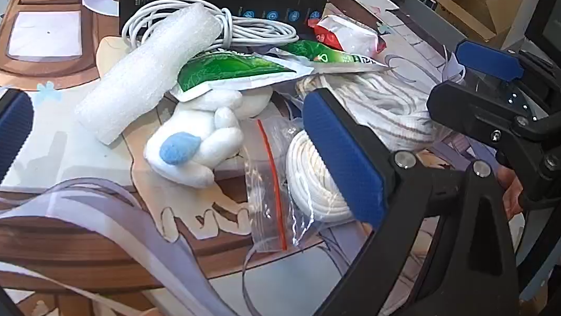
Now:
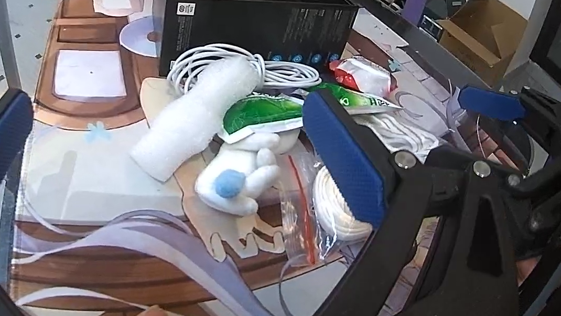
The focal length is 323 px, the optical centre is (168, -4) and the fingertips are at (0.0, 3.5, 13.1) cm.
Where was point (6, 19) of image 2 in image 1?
out of view
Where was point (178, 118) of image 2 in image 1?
[126, 73]
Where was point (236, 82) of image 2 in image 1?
[192, 32]
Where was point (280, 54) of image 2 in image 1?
[252, 10]
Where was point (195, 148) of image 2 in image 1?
[143, 107]
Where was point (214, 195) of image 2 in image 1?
[160, 161]
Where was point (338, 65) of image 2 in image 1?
[318, 22]
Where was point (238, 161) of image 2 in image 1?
[195, 123]
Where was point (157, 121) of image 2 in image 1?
[105, 77]
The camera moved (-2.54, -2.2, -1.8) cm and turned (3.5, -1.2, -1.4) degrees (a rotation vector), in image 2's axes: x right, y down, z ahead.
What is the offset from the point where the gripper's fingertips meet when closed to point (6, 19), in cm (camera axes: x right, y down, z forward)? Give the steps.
Same point in image 1: out of view, so can't triangulate
Depth ≈ 32.5 cm
Right of the camera ≈ -18.0 cm
Down from the camera ≈ 2.6 cm
Offset = (right, down, depth) - fingertips = (-18.0, 2.6, 32.5) - (0.0, 3.5, 13.1) = (-18.0, -0.9, 19.4) cm
If I closed now, would that point be between the fingertips? no
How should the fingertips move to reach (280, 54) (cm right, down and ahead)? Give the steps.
Same point in image 1: (252, 10)
Lens distortion: too large to triangulate
Depth ≈ 26.3 cm
Right of the camera ≈ 9.6 cm
Down from the camera ≈ 5.0 cm
Offset = (right, down, depth) - fingertips = (9.6, 5.0, 26.3) - (0.0, 3.5, 13.1) = (9.6, 1.5, 13.2) cm
If I closed now, would that point be between the fingertips? no
